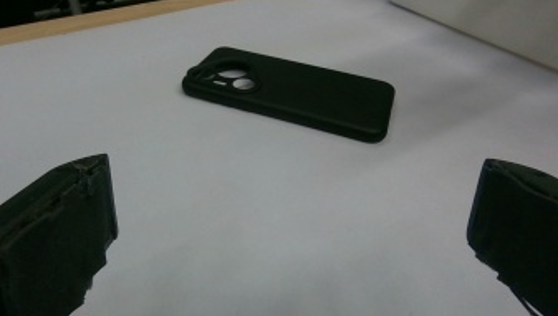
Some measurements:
Give me the range from the camera to the case at pixel (297,96).
Maybe 0.278 m.

i need the depth for the spot at (313,5)
About 0.449 m.

Please compare the spot at (495,201) and the spot at (14,141) and say which is nearer to the camera.
The nearer one is the spot at (495,201).

The spot at (14,141) is how far from the case at pixel (297,96)?
Looks like 0.202 m.

How far from the camera would you say the spot at (189,273) is?
0.173 m from the camera.

Camera-to-spot at (383,78) range?
Somewhere near 0.329 m.

Give me the direct distance from the spot at (252,57) to the spot at (189,273).
The distance is about 0.207 m.

please estimate depth for the spot at (350,68)
About 0.336 m.

